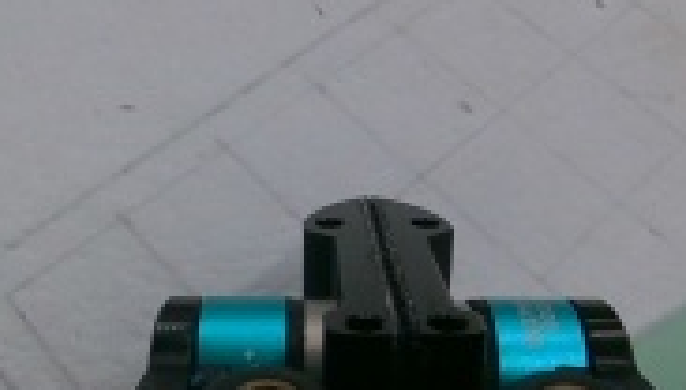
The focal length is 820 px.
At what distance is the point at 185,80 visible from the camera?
134mm

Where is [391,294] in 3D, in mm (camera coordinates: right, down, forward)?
(5, 10, 79)

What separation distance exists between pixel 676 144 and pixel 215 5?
0.268 feet

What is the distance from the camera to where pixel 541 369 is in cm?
7.4

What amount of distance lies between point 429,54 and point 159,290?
6.3 cm

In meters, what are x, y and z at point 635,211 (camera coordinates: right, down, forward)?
(0.045, 0.003, 0.130)

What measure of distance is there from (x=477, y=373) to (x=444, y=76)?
0.255ft

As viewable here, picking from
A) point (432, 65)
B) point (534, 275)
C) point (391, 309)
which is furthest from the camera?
point (432, 65)

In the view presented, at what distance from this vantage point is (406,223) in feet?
0.31

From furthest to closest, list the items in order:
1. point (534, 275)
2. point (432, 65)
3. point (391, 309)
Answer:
point (432, 65)
point (534, 275)
point (391, 309)

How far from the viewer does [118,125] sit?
0.13 m

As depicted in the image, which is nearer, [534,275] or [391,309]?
[391,309]

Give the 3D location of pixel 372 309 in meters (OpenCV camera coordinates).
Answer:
(0.003, 0.011, 0.075)

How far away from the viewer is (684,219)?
0.426 ft

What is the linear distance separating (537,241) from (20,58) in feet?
0.29

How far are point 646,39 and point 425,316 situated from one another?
0.325ft

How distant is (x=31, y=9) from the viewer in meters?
0.14

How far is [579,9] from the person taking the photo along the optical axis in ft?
0.50

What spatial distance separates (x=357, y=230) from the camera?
0.09 m

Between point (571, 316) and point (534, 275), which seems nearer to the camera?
point (571, 316)

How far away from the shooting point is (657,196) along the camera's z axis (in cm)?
13.2

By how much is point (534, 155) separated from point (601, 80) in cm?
2.2

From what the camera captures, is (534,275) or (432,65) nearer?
(534,275)
